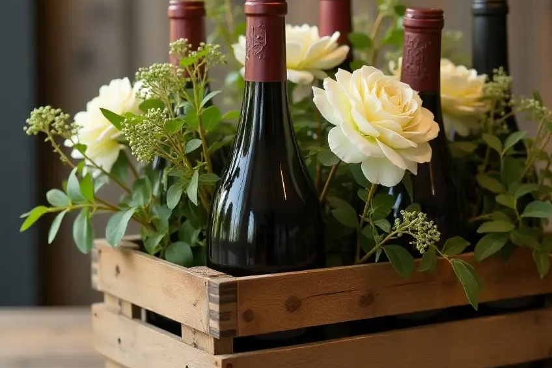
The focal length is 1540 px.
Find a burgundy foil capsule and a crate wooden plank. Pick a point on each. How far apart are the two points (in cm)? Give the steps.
Burgundy foil capsule: pixel (422, 48), depth ~ 113.5 cm
Crate wooden plank: pixel (406, 355), depth ~ 113.8 cm
Gap in the image plane ~ 22.7 cm
Depth gap = 113.8 - 113.5 = 0.3 cm
Straight-line distance = sqrt(gap in the image plane**2 + depth gap**2) = sqrt(22.7**2 + 0.3**2) = 22.7 cm
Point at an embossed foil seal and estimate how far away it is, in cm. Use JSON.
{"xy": [265, 38], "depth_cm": 106.5}
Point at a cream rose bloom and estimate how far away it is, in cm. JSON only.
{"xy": [377, 124], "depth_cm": 106.2}
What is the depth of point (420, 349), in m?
1.144
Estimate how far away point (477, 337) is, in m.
1.176
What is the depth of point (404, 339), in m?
1.134
